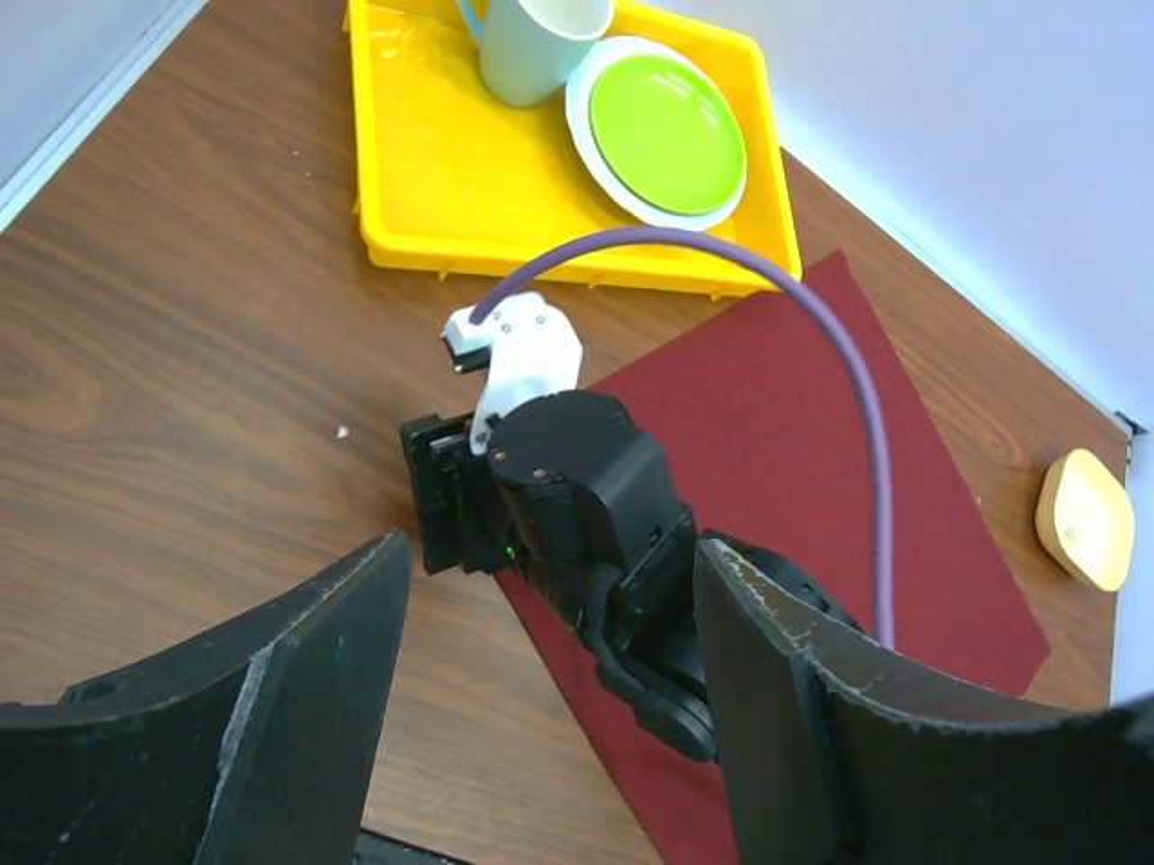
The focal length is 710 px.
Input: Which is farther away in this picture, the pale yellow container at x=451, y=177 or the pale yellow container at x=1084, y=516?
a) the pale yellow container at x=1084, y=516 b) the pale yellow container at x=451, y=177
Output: a
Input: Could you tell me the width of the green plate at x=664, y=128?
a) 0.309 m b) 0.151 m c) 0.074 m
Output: b
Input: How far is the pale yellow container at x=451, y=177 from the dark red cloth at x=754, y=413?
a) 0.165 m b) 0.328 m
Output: b
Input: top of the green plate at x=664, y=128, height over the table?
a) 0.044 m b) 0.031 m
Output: a
